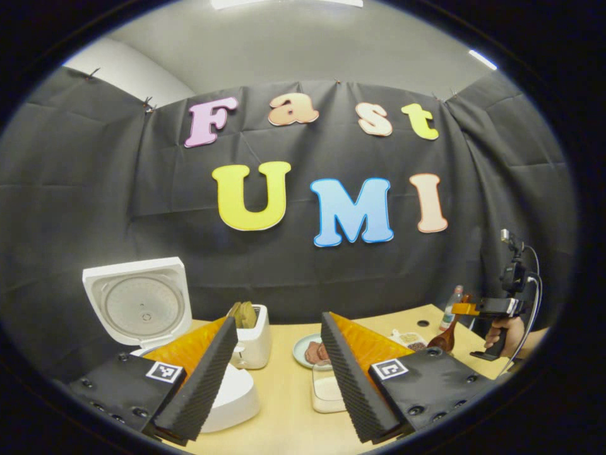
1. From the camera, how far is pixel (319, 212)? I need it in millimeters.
850
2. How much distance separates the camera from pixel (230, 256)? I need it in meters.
0.845
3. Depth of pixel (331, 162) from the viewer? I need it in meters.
0.846
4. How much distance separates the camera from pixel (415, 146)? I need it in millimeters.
799
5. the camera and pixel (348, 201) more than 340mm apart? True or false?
True.
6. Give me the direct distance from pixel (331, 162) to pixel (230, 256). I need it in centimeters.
65.5
